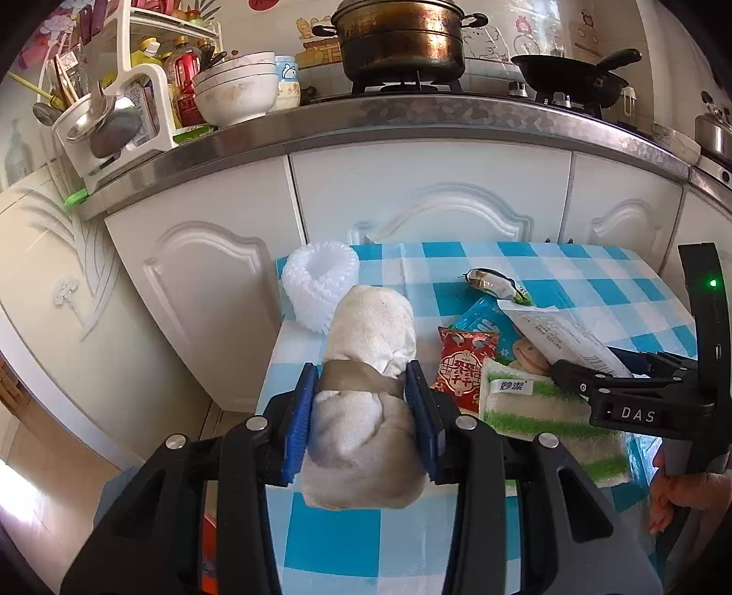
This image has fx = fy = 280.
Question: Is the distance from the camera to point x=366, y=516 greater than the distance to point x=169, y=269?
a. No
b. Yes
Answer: a.

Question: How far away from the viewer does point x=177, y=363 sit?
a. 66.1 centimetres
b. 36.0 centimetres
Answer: a.

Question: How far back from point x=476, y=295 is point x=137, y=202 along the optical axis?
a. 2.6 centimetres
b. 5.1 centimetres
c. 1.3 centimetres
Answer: b.

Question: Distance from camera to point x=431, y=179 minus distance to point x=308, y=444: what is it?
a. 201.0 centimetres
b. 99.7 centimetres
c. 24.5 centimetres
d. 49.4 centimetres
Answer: c.

